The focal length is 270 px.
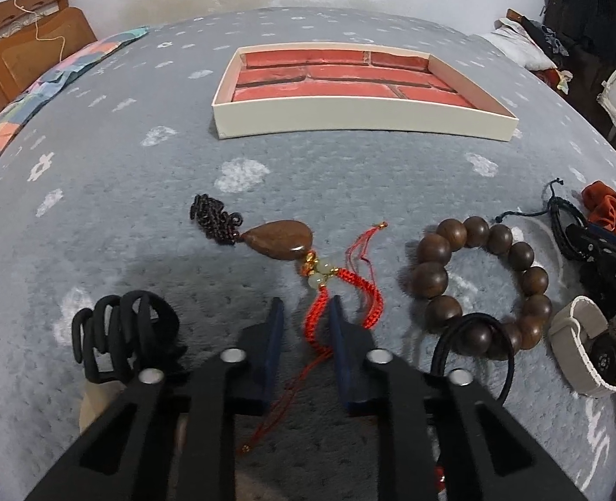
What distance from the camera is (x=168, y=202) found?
16.8 cm

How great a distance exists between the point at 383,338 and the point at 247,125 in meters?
0.192

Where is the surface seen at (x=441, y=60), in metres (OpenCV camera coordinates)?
(0.222, -0.309, 0.322)

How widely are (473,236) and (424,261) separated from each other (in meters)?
0.042

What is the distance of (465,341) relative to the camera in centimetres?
10.2

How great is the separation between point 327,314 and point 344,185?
93 mm

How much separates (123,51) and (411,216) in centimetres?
112.6

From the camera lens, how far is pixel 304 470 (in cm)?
8.1

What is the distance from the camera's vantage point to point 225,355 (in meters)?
0.074

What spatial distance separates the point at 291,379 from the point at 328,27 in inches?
33.17

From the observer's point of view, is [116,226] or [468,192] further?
[468,192]

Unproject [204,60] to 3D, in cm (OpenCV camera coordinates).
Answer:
(-19.3, -34.9, 38.1)

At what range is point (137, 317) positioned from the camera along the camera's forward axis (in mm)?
77

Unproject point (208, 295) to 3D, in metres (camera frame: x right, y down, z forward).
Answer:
(-0.051, 0.023, 0.129)

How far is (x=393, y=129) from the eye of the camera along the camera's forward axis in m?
0.225

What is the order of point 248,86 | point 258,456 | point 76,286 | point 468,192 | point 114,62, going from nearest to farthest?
point 258,456 → point 76,286 → point 468,192 → point 248,86 → point 114,62

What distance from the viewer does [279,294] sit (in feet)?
0.430

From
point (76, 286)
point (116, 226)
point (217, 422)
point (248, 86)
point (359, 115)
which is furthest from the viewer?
point (248, 86)

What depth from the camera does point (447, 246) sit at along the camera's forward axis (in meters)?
0.131

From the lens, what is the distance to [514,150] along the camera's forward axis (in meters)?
0.228

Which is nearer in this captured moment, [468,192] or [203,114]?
[468,192]

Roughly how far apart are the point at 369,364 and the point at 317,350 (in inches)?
1.70

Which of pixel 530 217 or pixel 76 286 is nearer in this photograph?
pixel 76 286
